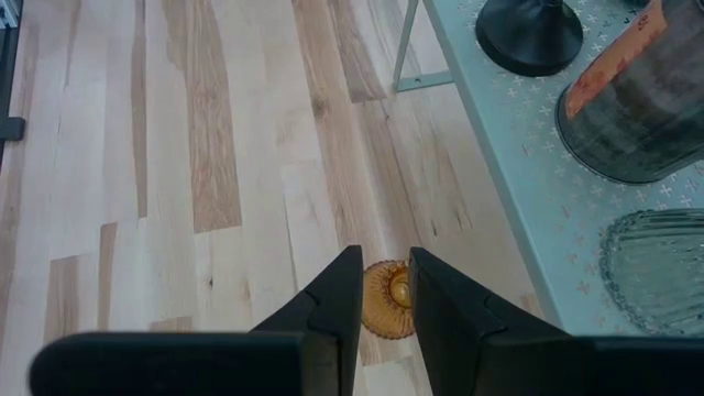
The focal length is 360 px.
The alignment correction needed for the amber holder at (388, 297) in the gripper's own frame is 1.4 cm to the right and 9.3 cm down.
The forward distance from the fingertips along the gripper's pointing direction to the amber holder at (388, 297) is 10.9 cm.
